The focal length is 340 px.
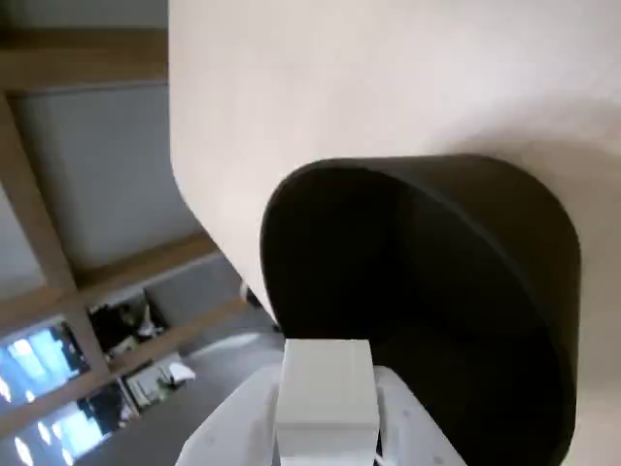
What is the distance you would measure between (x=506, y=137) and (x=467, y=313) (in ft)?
0.352

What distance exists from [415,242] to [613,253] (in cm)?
9.7

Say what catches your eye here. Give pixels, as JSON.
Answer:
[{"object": "white block", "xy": [326, 384]}]

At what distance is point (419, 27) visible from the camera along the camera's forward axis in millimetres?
188

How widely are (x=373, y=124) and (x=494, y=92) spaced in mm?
68

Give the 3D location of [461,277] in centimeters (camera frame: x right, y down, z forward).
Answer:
(9.3, 2.8, 21.6)

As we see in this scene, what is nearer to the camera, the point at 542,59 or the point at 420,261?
the point at 542,59

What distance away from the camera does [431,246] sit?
8.78 inches

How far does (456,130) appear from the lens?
0.621 feet

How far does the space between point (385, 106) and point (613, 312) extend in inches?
6.12

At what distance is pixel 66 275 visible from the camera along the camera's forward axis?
2.033 feet

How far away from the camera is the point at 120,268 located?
706mm

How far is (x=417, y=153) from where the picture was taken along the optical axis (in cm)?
20.6

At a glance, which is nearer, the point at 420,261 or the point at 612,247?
the point at 612,247

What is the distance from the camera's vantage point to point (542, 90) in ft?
0.526

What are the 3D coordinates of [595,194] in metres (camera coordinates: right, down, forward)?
(0.123, -0.016, 0.157)

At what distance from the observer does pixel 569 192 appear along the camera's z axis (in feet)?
0.535
